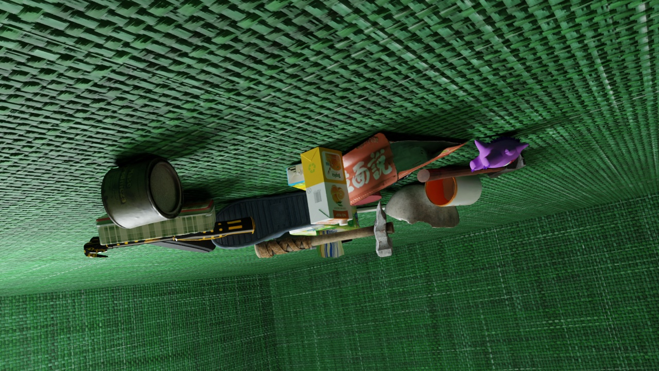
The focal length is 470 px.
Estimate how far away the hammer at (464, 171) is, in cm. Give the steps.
Opposite edges: (417, 179), (524, 163)
Actual span parallel to the image plane ≈ 22.3 cm
Apparent span = √((524 − 417)² + (179 − 163)²) = 108 px
Depth = focal length × actual span ÷ apparent span = 470 × 22.3 ÷ 108 = 97.0 cm
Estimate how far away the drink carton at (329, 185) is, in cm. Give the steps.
Opposite edges: (320, 147), (332, 223)
Actual span parallel to the image plane ≈ 12.3 cm
Apparent span = √((332 − 320)² + (223 − 147)²) = 77 px
Depth = focal length × actual span ÷ apparent span = 470 × 12.3 ÷ 77 = 75.1 cm
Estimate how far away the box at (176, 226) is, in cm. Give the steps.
Opposite edges: (98, 233), (215, 215)
Actual span parallel to the image plane ≈ 22.7 cm
Apparent span = √((215 − 98)² + (233 − 215)²) = 118 px
Depth = focal length × actual span ÷ apparent span = 470 × 22.7 ÷ 118 = 90.4 cm
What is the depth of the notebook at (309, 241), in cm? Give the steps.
Opposite edges: (265, 245), (355, 238)
Actual span parallel to the image plane ≈ 25.3 cm
Apparent span = √((355 − 265)² + (245 − 238)²) = 90 px
Depth = focal length × actual span ÷ apparent span = 470 × 25.3 ÷ 90 = 132.1 cm
